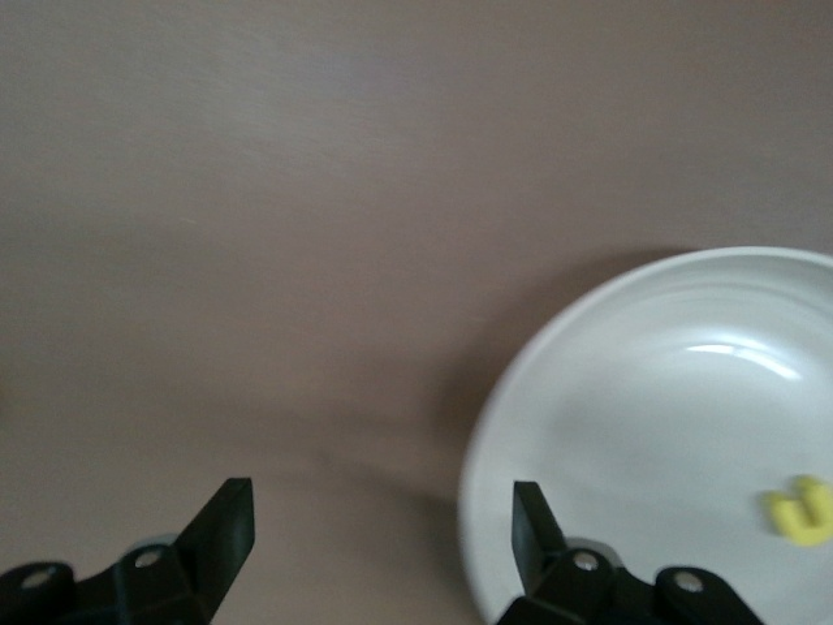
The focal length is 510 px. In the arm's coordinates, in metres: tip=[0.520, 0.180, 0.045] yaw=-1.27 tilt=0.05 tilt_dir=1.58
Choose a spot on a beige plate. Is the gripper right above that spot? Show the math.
Beige plate: pixel (625, 389)
Going straight down, the gripper lands at: (398, 443)
Offset right in the image: about 0.092 m
Offset up in the image: about 0.024 m
Image right, in the arm's axes = (cos(yaw), sin(yaw)) = (cos(-1.27), sin(-1.27)) = (0.296, -0.955)
Image up, in the arm's axes = (-sin(yaw), cos(yaw)) = (0.955, 0.296)
Move = offset right * image right + offset up * image up = 0.092 * (0.296, -0.955) + 0.024 * (0.955, 0.296) = (0.050, -0.081) m
Target = tip + move = (0.520, 0.180) + (0.050, -0.081) = (0.570, 0.099) m
Distance to move = sqrt(0.050^2 + (-0.081)^2) = 0.095 m
Lined up (within 0.02 m)? 0.095 >= 0.02, so no
